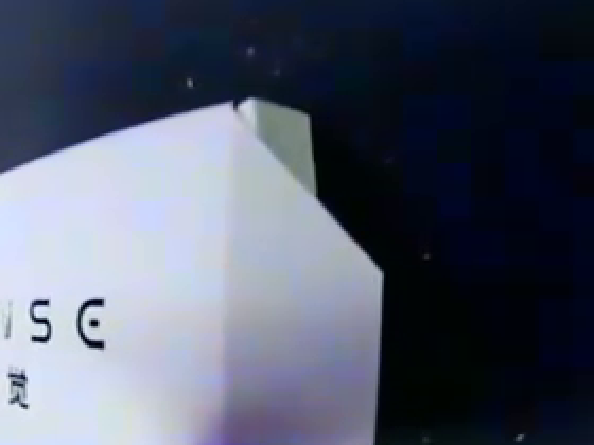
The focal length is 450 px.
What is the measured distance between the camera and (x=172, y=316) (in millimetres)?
104

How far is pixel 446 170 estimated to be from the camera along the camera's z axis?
129mm

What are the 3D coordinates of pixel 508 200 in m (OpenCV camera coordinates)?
(0.063, -0.009, 0.123)

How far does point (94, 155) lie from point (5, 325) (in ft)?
0.228

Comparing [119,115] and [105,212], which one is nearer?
[105,212]

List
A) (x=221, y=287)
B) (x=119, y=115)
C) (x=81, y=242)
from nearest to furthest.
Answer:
(x=221, y=287) < (x=81, y=242) < (x=119, y=115)

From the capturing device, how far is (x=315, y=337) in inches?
4.18

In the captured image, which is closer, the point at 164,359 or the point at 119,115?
the point at 164,359

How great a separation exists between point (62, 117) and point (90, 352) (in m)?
0.129

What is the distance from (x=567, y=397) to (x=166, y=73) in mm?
186

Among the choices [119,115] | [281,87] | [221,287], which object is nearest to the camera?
[221,287]

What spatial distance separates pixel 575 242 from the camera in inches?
4.57

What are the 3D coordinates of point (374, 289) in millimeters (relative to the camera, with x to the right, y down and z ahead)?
(21, 17, 116)

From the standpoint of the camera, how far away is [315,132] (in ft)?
0.471

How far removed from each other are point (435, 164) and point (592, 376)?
87 millimetres

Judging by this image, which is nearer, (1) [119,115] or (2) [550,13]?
(2) [550,13]

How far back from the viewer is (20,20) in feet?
0.635

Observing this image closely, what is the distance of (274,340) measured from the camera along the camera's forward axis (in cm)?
10.3

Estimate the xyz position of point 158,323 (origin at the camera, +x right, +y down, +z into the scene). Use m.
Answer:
(-0.035, 0.025, 0.105)

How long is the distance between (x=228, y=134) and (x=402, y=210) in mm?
59

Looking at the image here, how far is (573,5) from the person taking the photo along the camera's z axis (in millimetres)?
105

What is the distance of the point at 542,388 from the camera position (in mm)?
124
